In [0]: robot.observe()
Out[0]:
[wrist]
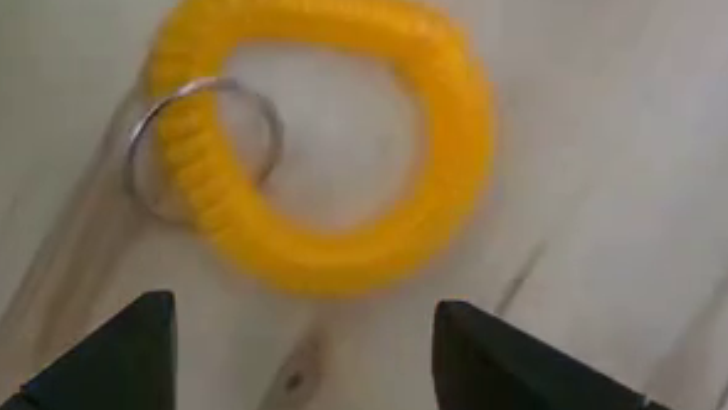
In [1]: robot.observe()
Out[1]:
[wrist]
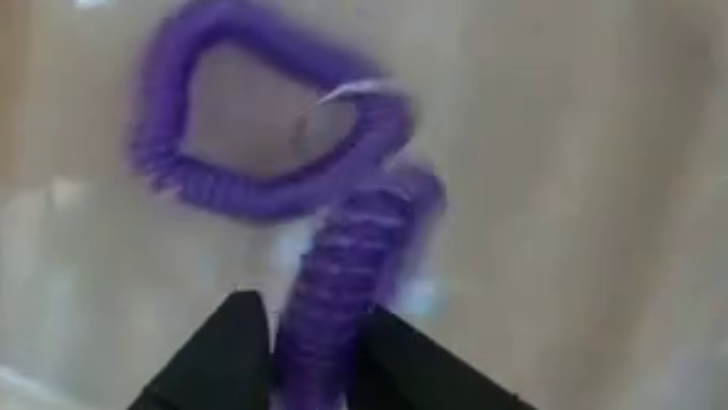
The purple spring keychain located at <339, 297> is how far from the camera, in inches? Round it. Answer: 4
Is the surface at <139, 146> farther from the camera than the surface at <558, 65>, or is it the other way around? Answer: surface at <558, 65>
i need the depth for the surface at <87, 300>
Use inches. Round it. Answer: 6
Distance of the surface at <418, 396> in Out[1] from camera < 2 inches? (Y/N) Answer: N.
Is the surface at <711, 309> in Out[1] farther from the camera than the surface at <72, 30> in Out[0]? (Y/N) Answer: Y.
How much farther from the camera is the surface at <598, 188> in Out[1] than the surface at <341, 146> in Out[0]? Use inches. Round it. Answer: 3
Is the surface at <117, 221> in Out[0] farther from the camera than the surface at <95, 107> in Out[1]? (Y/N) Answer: N.
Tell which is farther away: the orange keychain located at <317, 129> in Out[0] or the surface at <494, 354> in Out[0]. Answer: orange keychain located at <317, 129> in Out[0]
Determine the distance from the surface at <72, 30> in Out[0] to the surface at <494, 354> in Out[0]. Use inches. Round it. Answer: 3
